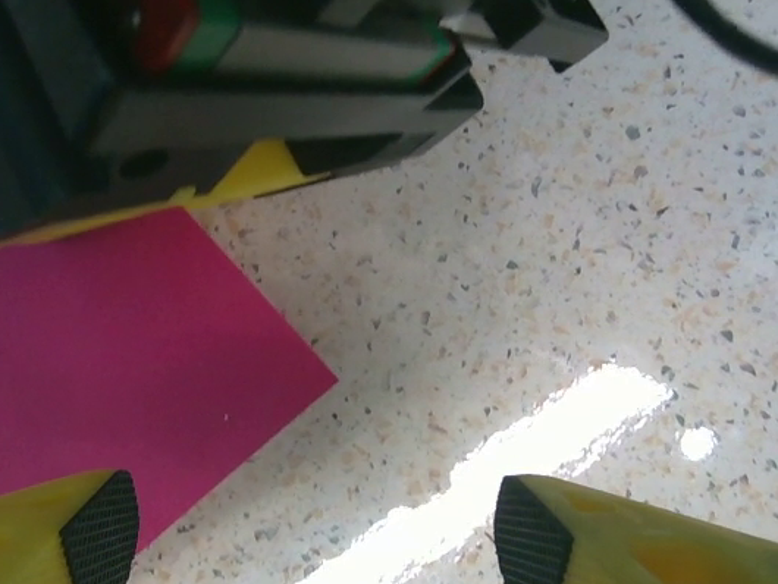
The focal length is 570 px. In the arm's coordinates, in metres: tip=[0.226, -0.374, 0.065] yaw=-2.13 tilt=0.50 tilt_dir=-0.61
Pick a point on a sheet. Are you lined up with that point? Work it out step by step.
Sheet: at (90, 364)
Going straight down, the gripper lands at: (311, 428)
Gap right in the image ≈ -0.054 m
Gap up in the image ≈ 0.017 m
Image right, in the arm's axes = (cos(yaw), sin(yaw)) = (cos(-2.13), sin(-2.13)) = (-0.531, -0.848)
Image up, in the arm's axes = (-sin(yaw), cos(yaw)) = (0.848, -0.531)
Move = gap right × image right + gap up × image up = -0.054 × (-0.531, -0.848) + 0.017 × (0.848, -0.531) = (0.043, 0.037) m
Target = tip + move = (0.226, -0.374) + (0.043, 0.037) = (0.269, -0.337) m
Distance to move = √(0.043² + 0.037²) = 0.057 m
Lined up (within 0.02 m)? 0.057 ≥ 0.02, so no
